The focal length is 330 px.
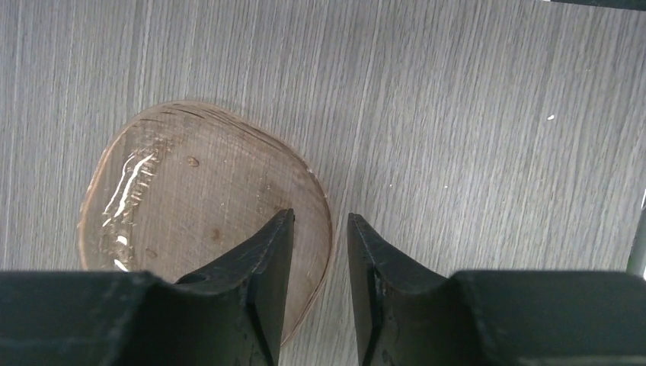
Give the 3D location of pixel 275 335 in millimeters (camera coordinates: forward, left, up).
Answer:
(102, 15, -47)

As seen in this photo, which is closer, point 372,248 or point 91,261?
point 372,248

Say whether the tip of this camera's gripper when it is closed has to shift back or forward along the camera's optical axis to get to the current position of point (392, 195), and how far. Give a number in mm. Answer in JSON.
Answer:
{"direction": "forward", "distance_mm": 36}

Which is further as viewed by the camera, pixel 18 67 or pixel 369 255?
pixel 18 67

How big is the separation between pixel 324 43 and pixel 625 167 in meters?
0.171

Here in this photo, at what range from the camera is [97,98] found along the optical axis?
207 millimetres

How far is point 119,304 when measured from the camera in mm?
32

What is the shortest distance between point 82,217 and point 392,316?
237 millimetres

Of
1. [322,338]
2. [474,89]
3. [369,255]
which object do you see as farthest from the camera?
[322,338]

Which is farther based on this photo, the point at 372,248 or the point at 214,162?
the point at 214,162

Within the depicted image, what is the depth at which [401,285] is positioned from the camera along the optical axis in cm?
7.0

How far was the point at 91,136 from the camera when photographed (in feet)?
0.689

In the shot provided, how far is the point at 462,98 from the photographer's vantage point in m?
0.177

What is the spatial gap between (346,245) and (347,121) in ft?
0.232

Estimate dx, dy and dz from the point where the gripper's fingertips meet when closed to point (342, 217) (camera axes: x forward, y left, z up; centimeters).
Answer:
(4.1, -1.3, -0.3)

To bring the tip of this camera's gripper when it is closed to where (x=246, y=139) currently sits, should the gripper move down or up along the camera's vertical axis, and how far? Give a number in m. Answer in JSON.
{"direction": "up", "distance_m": 0.043}

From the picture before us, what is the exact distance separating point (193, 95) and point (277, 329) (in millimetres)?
150

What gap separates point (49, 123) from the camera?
0.700ft

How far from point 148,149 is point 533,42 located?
22.8 cm

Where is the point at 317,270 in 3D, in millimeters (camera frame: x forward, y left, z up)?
(195, 5, -51)

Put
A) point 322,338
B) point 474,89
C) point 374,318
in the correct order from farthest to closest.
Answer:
point 322,338, point 474,89, point 374,318

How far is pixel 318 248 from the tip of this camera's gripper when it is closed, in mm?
49

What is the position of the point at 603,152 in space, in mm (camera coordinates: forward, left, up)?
(169, -145, 17)

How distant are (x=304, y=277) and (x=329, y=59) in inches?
5.01

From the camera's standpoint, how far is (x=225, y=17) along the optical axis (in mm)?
192

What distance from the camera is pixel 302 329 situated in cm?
19.9

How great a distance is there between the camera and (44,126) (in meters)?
0.214
